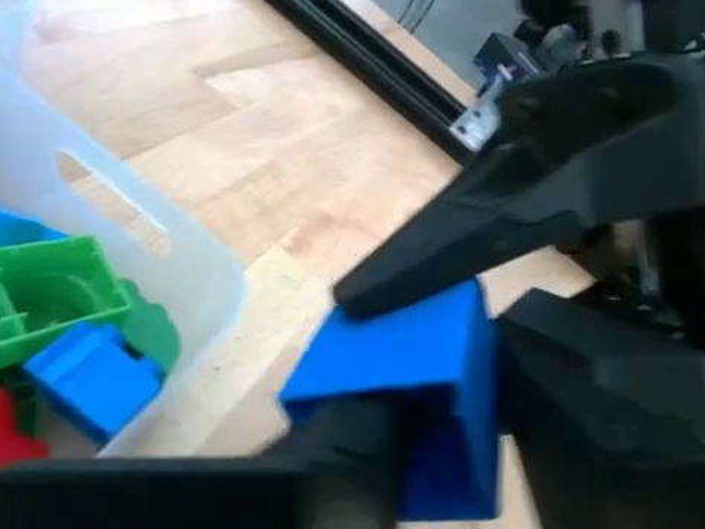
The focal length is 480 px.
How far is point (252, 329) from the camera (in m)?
0.26
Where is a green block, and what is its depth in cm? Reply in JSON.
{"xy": [14, 292], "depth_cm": 15.6}
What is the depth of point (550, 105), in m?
0.12
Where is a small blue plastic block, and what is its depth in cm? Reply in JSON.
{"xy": [99, 386], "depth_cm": 14.6}
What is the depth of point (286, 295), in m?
0.28
